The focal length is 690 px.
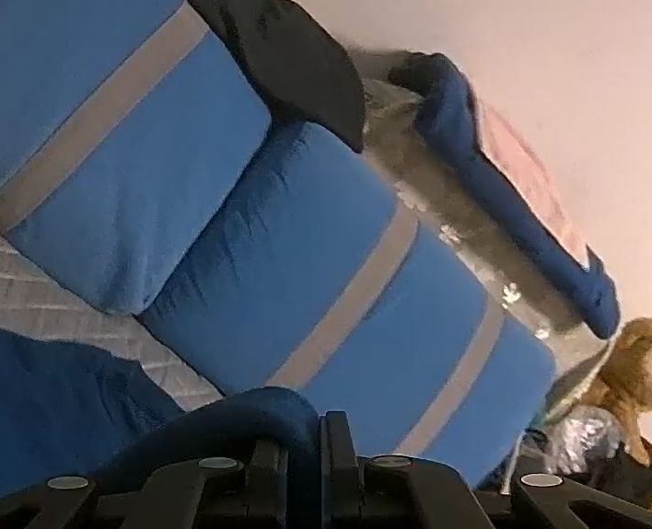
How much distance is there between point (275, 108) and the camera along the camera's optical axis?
2.561 ft

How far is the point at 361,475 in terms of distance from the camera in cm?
10.5

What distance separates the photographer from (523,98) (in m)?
1.152

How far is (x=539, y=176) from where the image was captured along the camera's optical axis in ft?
3.364

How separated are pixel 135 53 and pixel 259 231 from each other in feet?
0.791

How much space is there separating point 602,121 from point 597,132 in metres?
0.024

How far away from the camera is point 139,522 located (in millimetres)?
79

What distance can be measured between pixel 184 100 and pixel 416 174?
377 millimetres

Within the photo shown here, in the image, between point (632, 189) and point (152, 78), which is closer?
point (152, 78)

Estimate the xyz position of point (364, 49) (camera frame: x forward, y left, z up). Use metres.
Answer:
(1.053, -0.062, 0.345)

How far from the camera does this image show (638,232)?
1.331 meters

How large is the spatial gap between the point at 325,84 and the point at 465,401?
0.470 metres

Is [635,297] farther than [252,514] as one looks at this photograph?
Yes

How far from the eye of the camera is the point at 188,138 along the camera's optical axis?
27.66 inches

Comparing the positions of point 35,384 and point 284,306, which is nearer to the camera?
point 35,384

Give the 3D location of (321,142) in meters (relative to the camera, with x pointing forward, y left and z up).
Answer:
(0.792, 0.005, 0.144)

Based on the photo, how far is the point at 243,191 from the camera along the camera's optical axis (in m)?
0.766

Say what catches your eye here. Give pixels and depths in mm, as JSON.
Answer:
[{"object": "blue garment", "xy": [10, 413], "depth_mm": 431}]
